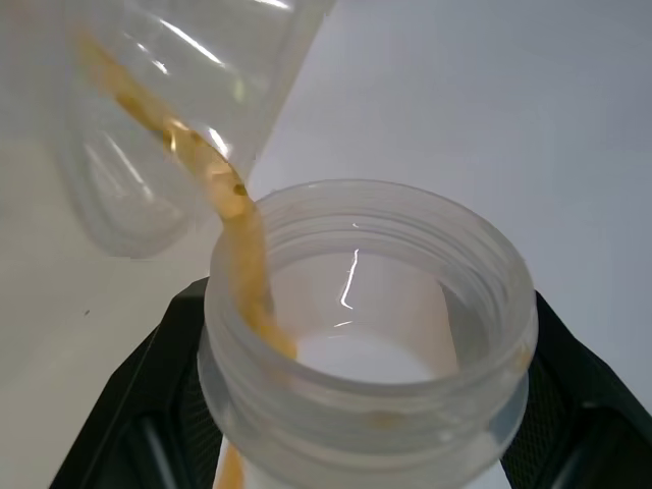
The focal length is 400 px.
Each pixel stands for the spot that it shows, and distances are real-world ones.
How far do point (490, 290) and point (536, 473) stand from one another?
31 millimetres

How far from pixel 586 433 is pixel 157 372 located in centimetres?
6.7

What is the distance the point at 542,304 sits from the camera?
0.076 metres

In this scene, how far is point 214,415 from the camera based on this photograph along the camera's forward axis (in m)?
0.068

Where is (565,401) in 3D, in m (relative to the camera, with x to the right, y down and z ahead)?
(0.038, 0.025, 0.062)

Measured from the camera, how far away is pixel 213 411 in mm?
68

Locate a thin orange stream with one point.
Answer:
(232,199)

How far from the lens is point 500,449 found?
0.225 ft

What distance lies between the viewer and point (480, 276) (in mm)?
75

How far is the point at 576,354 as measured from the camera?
68 mm

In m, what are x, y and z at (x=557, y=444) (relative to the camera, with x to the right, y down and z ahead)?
(0.038, 0.032, 0.063)

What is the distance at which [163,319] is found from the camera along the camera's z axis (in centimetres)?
7.1

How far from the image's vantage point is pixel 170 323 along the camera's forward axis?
0.229 ft
